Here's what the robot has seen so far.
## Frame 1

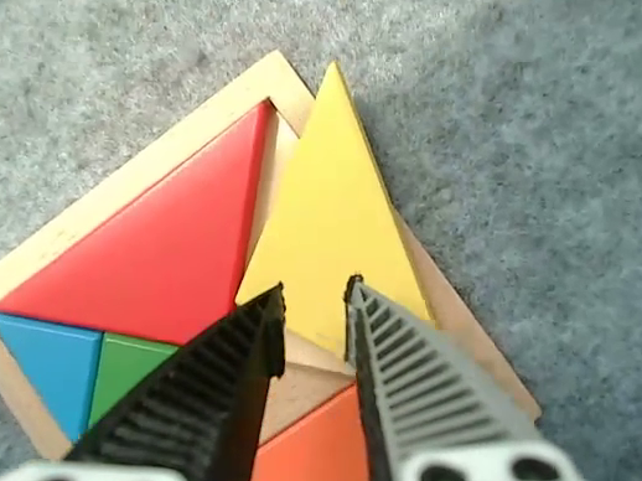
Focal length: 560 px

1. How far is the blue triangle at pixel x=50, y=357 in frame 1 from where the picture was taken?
15.9 cm
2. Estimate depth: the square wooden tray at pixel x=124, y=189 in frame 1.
15.6 cm
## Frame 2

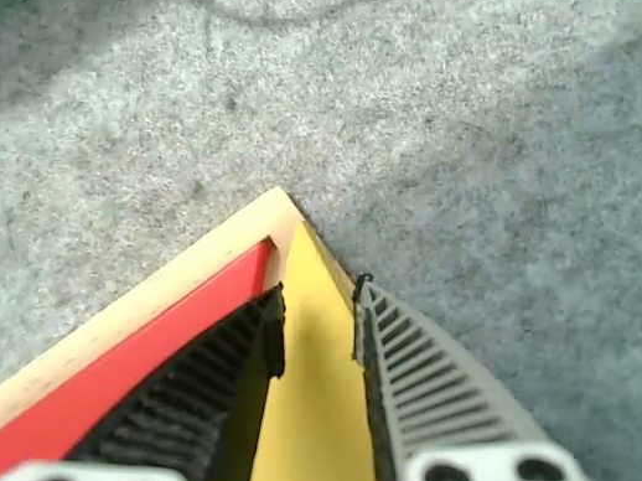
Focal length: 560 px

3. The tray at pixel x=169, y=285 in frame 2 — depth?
14.1 cm
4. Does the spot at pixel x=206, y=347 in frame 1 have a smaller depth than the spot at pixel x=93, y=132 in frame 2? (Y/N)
Y
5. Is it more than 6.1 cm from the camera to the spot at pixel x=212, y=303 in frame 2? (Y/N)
Y
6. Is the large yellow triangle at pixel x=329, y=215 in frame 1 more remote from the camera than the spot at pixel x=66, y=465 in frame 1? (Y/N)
Y
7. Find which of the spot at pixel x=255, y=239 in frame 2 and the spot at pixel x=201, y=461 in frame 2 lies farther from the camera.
The spot at pixel x=255, y=239 in frame 2
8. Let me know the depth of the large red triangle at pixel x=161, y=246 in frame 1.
15.5 cm
